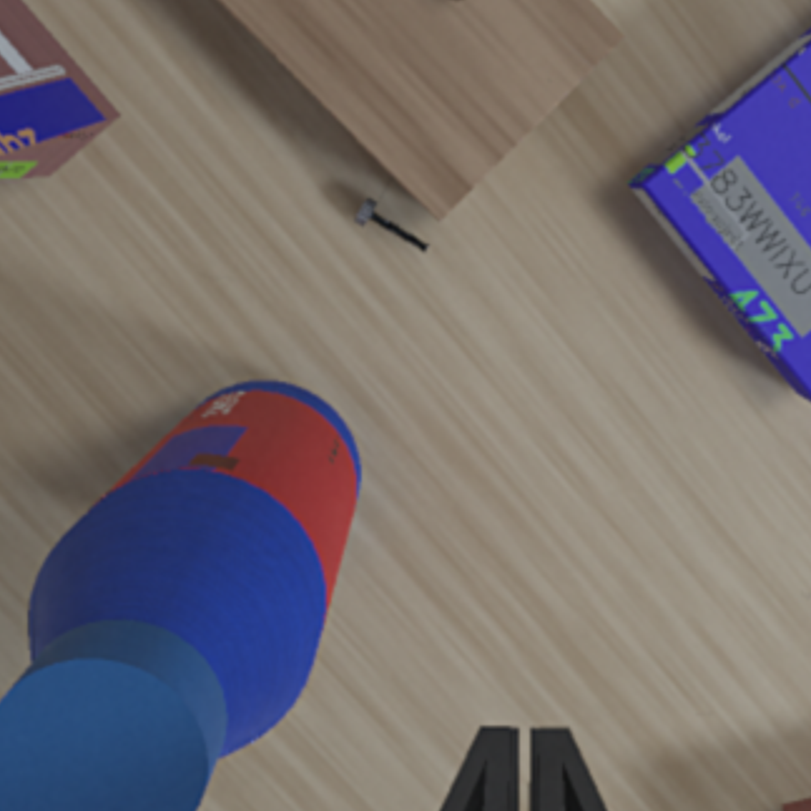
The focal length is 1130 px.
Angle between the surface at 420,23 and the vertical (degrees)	90°
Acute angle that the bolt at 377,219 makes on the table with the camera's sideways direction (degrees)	30°
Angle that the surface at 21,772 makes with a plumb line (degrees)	90°
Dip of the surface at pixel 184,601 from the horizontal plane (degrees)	68°
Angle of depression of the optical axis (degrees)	78°
